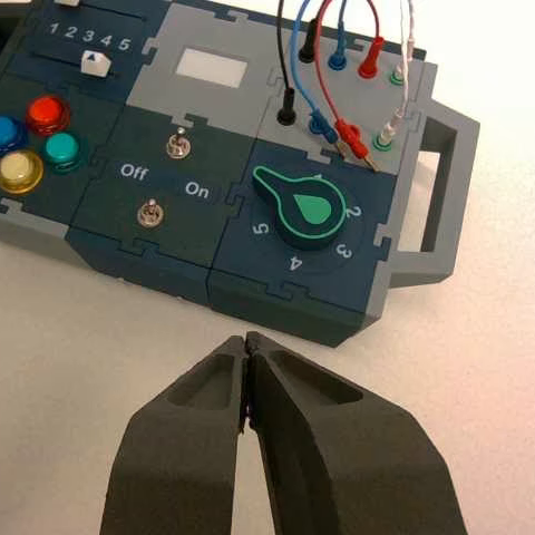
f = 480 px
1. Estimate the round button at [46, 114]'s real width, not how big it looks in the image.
About 28 millimetres
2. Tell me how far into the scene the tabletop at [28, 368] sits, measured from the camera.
About 372 millimetres
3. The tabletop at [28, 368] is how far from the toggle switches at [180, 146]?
About 209 millimetres
